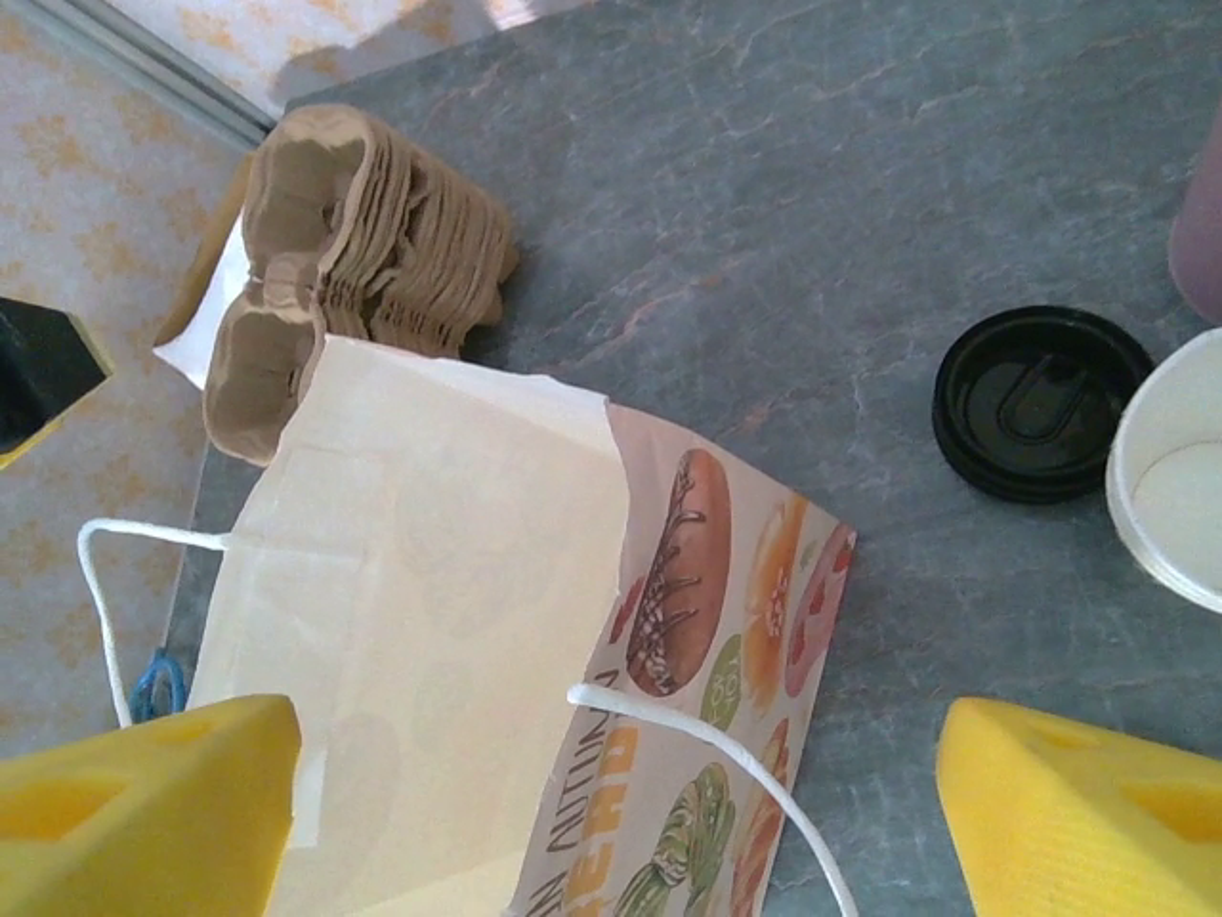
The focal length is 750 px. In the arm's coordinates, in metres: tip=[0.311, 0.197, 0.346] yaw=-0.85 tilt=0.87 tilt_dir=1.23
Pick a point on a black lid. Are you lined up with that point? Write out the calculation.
Black lid: at (1037, 383)
Where the gripper would land, going straight down: (950, 678)
Error right in the image ≈ 0.059 m
Error up in the image ≈ 0.135 m
Image right, in the arm's axes = (cos(yaw), sin(yaw)) = (cos(-0.85), sin(-0.85)) = (0.660, -0.751)
Image up, in the arm's axes = (-sin(yaw), cos(yaw)) = (0.751, 0.660)
Move = error right × image right + error up × image up = 0.059 × (0.660, -0.751) + 0.135 × (0.751, 0.660) = (0.140, 0.045) m
New position = tip + move = (0.311, 0.197) + (0.140, 0.045) = (0.451, 0.242) m
Distance to move = √(0.140² + 0.045²) = 0.147 m
Lined up (within 0.02 m)? 0.147 ≥ 0.02, so no
